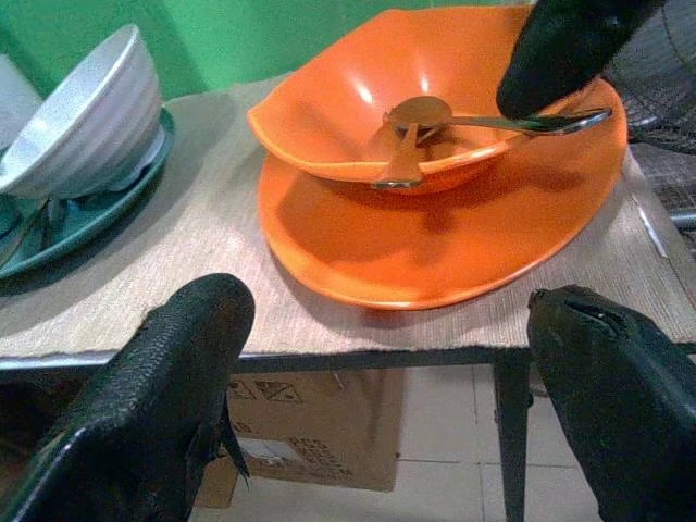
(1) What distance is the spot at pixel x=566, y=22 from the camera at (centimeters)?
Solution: 13.2 cm
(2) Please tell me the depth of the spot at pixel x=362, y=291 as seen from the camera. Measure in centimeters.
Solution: 19.8 cm
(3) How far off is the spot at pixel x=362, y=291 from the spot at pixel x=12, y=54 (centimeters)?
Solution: 46.7 cm
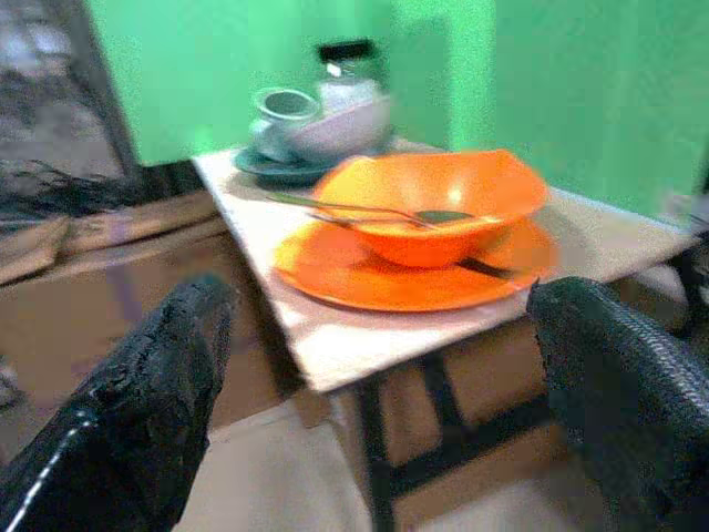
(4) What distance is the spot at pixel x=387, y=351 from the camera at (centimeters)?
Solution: 26.3 cm
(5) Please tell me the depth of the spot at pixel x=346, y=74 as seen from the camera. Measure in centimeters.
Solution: 69.1 cm
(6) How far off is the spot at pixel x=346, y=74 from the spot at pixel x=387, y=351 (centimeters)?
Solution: 54.9 cm
